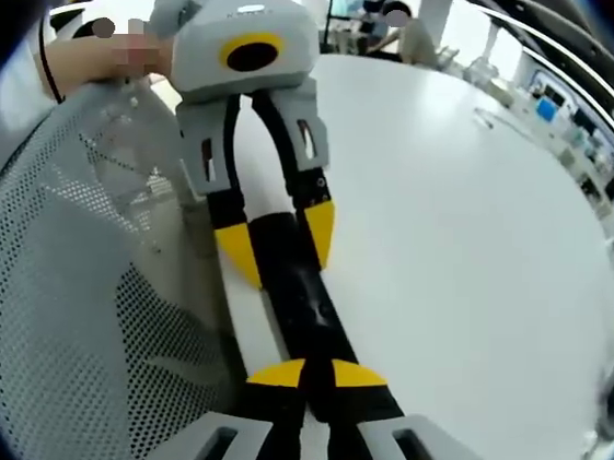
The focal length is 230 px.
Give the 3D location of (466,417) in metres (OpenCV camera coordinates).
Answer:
(0.121, 0.140, 0.098)

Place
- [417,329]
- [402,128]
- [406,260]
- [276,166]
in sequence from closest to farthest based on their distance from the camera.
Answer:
[417,329], [406,260], [276,166], [402,128]

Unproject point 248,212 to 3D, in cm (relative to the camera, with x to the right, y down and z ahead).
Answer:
(-5.0, -1.5, 19.5)

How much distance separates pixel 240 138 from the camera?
0.263 metres

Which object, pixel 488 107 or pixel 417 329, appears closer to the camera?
pixel 417 329

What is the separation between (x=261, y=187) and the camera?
214 mm

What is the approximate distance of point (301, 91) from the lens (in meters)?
0.126

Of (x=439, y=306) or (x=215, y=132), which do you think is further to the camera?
(x=439, y=306)

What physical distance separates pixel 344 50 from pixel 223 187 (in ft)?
7.376

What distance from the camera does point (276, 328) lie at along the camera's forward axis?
0.142 meters

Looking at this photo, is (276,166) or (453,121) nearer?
(276,166)

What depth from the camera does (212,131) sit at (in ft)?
0.388

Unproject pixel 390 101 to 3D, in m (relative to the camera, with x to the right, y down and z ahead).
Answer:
(0.156, -0.253, 0.376)

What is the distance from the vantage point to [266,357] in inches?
5.10

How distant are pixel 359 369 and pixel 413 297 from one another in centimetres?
9.3

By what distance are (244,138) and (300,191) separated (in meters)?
0.172

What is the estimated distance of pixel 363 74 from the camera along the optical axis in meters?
0.476

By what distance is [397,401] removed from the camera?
114 millimetres

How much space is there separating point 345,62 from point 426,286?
66.3cm

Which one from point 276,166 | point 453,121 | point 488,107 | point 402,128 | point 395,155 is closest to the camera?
point 276,166

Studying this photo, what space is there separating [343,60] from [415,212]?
619 millimetres

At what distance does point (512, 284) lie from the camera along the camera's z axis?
0.165 meters

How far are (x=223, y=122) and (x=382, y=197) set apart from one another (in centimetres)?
15.9
